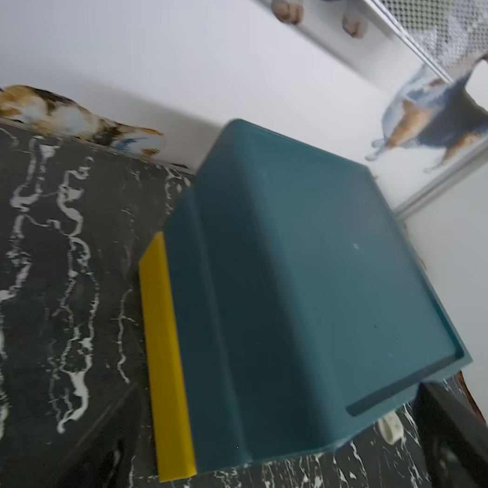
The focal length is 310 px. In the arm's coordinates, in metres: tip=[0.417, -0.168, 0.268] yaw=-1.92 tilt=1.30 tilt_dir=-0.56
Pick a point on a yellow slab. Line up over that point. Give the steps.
Yellow slab: pixel (177, 466)
Going straight down, the gripper lands at: (84, 487)
Error right in the image ≈ 0.052 m
Error up in the image ≈ 0.010 m
Image right, in the arm's axes = (cos(yaw), sin(yaw)) = (cos(-1.92), sin(-1.92)) = (-0.342, -0.940)
Image up, in the arm's axes = (-sin(yaw), cos(yaw)) = (0.940, -0.342)
Move = error right * image right + error up * image up = 0.052 * (-0.342, -0.940) + 0.010 * (0.940, -0.342) = (-0.008, -0.052) m
Goal = tip + move = (0.417, -0.168) + (-0.008, -0.052) = (0.409, -0.220) m
Length of the move = sqrt((-0.008)^2 + (-0.052)^2) = 0.053 m
Lined up before moving (within 0.02 m)? 0.053 >= 0.02, so no
